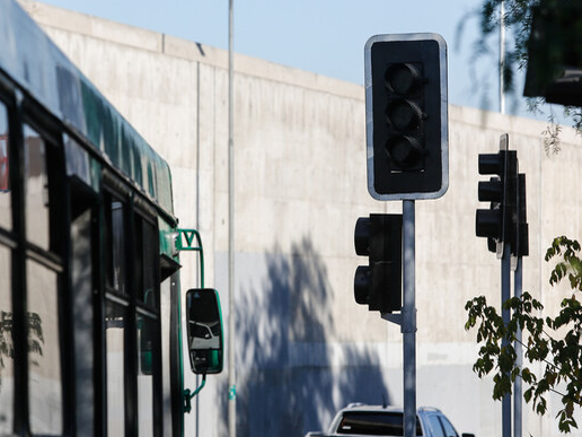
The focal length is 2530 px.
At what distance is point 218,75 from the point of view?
2324 inches

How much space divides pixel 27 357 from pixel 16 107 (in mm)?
729

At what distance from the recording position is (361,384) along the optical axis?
68.2 m

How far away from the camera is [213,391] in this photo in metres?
57.4

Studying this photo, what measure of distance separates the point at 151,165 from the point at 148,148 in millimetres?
92

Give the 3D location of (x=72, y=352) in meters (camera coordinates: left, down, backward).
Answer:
(0.73, 0.45, -8.46)

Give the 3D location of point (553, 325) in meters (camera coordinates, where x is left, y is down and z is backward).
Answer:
(-1.78, 0.73, -17.18)

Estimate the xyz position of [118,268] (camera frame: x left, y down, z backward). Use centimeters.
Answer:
(71, 20, -1039)

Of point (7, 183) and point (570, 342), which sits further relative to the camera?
point (570, 342)

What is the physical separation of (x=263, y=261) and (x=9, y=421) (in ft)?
179

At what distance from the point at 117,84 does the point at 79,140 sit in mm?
44307

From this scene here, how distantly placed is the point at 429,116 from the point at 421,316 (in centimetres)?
5653

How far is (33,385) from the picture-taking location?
7.50 m

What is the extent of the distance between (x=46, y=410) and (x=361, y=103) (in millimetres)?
61115

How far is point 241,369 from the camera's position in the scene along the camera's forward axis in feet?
197

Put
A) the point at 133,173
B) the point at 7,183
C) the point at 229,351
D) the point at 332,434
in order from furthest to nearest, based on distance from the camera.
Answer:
the point at 229,351 → the point at 332,434 → the point at 133,173 → the point at 7,183

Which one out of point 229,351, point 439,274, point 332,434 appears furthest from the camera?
point 439,274

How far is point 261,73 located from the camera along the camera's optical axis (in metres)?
61.8

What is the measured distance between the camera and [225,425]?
58047 millimetres

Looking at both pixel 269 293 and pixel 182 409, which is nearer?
pixel 182 409

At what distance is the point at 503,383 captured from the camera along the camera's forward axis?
696 inches

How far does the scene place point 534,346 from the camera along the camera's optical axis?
18.7 metres

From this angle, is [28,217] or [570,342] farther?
[570,342]
